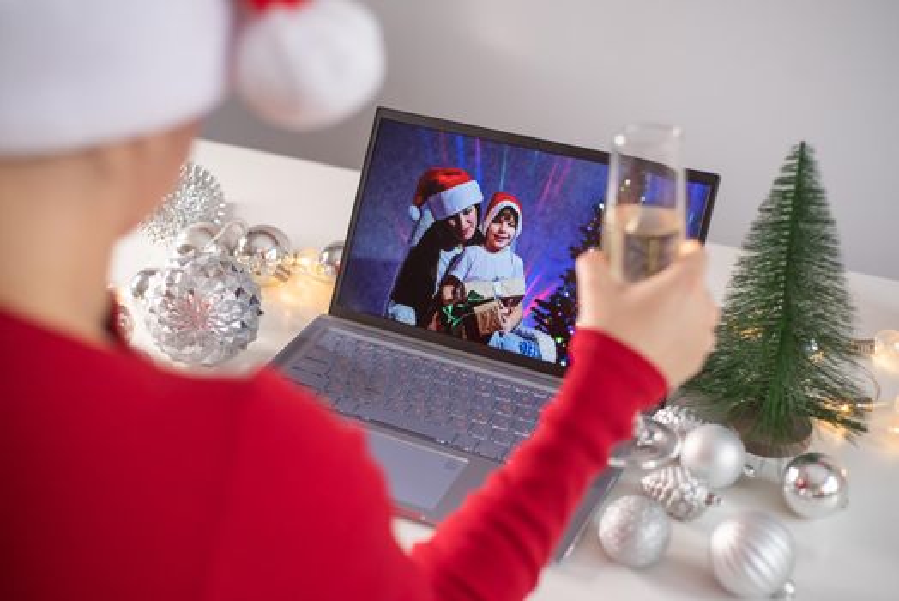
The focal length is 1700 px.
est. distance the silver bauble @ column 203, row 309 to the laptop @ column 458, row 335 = 8.7 inches
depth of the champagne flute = 43.5 inches
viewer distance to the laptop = 57.6 inches
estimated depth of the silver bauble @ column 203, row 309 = 55.8 inches
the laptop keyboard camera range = 55.3 inches
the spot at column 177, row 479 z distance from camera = 34.9 inches
